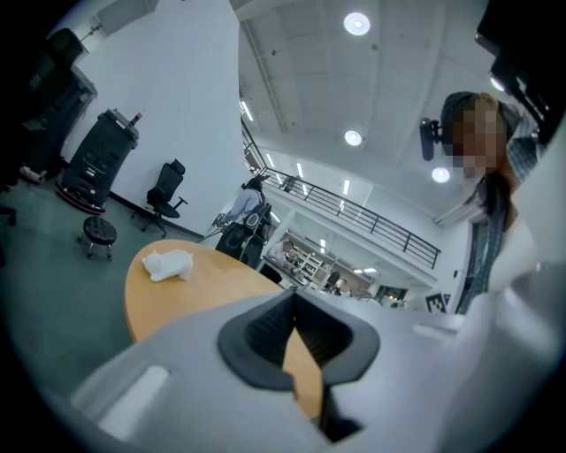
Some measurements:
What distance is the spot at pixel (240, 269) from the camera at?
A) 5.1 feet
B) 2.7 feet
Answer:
B
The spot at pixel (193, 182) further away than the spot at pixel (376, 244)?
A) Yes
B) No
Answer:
B
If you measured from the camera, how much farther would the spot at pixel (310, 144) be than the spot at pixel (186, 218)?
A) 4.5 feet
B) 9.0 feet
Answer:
B
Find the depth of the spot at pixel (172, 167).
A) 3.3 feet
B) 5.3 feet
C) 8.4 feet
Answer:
B
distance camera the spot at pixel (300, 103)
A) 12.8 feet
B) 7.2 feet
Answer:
A
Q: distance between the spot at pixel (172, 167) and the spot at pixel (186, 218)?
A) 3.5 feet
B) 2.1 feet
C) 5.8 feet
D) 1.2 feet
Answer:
A
